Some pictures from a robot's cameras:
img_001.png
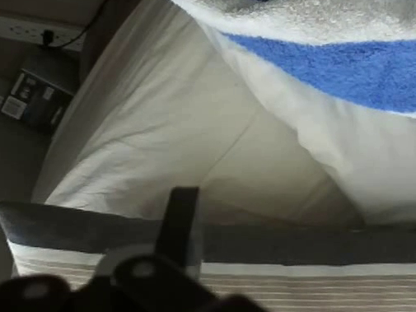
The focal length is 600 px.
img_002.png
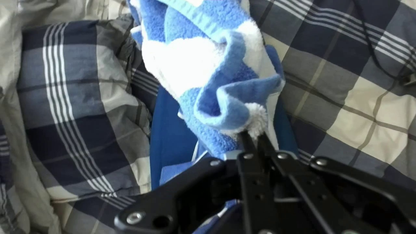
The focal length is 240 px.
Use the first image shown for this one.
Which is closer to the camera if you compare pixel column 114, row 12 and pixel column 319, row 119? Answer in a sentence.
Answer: Pixel column 319, row 119 is in front.
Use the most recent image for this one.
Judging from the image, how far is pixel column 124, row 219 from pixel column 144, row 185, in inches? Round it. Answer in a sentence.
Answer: It comes to 19 in.
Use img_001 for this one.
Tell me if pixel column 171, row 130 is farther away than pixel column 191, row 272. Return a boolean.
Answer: true
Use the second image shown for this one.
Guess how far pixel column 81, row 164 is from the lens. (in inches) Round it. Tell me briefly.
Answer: Approximately 20 in.
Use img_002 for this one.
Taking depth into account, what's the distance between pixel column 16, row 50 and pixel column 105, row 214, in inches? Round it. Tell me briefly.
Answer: About 16 in.
